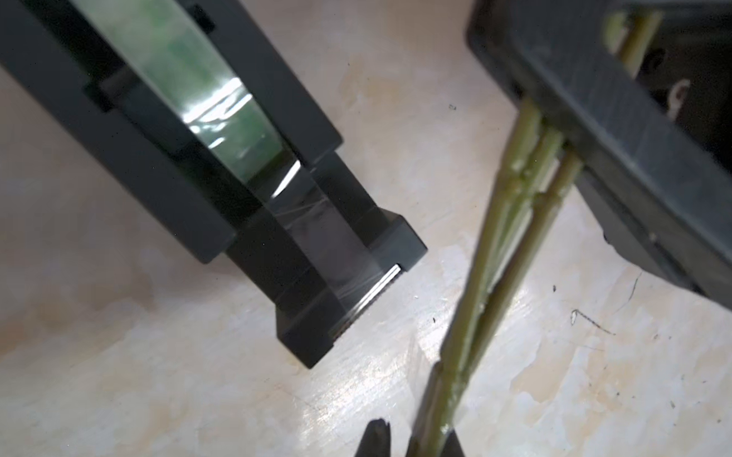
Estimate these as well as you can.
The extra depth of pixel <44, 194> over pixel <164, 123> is 4.6 cm.
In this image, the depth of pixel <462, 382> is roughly 7.0 cm.
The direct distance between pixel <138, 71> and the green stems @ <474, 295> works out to 7.1 cm.
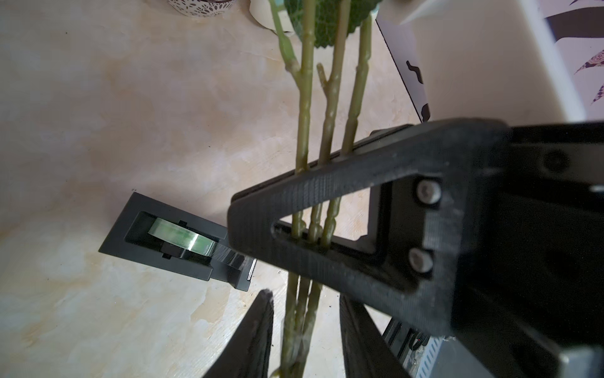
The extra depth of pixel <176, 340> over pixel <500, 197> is 13.9 cm.
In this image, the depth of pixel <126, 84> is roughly 21.6 cm.
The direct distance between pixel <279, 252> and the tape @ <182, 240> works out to 12.3 cm.
